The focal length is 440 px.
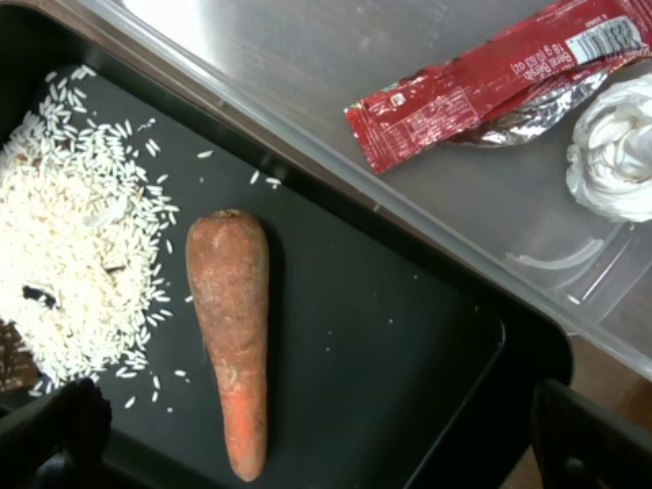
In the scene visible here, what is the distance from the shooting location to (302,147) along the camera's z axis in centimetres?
19.9

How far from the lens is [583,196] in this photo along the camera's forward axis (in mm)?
190

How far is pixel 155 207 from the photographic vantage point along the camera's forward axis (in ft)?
0.661

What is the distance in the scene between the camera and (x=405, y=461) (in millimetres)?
223

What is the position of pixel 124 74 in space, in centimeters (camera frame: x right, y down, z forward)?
(-8.6, -7.3, 18.7)

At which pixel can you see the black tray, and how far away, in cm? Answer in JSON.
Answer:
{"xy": [400, 353], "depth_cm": 21.6}

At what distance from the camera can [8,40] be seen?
16.6cm

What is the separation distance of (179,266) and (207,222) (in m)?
0.041

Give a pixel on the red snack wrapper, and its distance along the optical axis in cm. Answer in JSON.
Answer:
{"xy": [495, 75], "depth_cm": 17.7}

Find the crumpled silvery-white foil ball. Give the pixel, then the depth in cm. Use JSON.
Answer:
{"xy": [641, 147], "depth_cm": 16.1}

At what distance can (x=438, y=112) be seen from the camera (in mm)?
180

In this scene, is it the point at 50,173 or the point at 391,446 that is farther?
the point at 391,446

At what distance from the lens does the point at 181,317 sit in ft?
0.687

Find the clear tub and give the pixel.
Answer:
(291,55)

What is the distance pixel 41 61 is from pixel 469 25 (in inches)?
7.36

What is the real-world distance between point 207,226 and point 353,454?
0.138m

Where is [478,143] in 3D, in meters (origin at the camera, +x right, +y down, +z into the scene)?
(0.064, -0.042, 0.184)

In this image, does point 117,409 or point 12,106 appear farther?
point 117,409

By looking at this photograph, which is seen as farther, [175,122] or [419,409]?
[419,409]

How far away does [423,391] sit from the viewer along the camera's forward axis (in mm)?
219

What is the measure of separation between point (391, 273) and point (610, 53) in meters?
0.125
